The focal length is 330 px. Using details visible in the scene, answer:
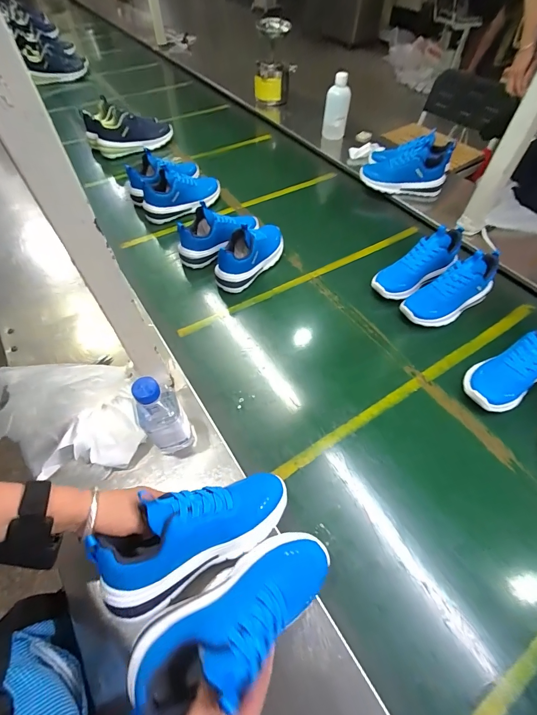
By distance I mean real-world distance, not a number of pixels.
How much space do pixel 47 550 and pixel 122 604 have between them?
0.100 m

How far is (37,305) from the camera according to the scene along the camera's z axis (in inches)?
28.91

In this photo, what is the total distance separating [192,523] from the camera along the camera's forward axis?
36.6cm

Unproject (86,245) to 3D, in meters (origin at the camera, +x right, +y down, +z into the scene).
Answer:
(-0.190, -0.117, 0.343)

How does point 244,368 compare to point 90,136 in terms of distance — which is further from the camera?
point 90,136

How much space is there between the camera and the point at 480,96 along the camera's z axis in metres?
1.275

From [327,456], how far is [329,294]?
36.8 centimetres

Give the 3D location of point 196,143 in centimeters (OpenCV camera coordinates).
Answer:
(-29.5, -87.5, 134.0)

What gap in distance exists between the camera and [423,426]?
0.575 meters

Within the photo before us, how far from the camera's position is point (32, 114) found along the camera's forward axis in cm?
24.4

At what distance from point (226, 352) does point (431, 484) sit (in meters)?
0.432

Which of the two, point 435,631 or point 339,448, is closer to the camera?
point 435,631

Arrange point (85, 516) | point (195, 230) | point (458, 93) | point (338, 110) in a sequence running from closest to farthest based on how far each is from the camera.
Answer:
point (85, 516), point (195, 230), point (338, 110), point (458, 93)

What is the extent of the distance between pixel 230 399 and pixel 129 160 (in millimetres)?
977

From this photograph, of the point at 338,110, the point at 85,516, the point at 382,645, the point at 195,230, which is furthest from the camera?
the point at 338,110

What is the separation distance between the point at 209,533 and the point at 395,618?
270 millimetres

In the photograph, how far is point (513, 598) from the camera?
1.422 ft

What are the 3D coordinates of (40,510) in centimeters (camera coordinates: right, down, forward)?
(-22.2, 14.9, 32.0)

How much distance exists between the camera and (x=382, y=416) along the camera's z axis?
582 millimetres

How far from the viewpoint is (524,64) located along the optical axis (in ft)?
3.209

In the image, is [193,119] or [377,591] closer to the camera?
[377,591]

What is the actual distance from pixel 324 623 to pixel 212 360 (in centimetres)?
45.4

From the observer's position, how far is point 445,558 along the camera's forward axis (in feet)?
1.515
